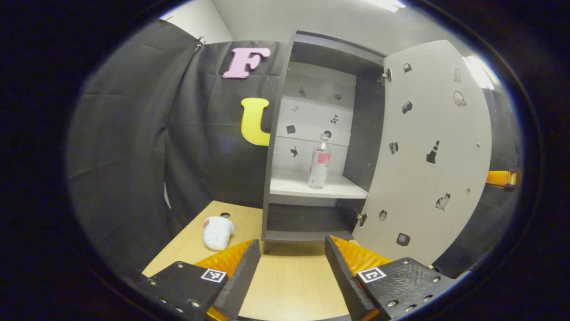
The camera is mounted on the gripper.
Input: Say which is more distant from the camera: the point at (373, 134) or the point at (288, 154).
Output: point at (288, 154)
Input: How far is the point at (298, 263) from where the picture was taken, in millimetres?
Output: 458
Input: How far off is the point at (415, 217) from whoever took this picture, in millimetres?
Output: 242
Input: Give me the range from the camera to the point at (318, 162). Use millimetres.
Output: 502
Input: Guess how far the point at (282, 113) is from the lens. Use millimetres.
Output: 690
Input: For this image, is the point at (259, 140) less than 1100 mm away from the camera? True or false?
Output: true
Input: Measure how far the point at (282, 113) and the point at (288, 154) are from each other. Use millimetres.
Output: 222
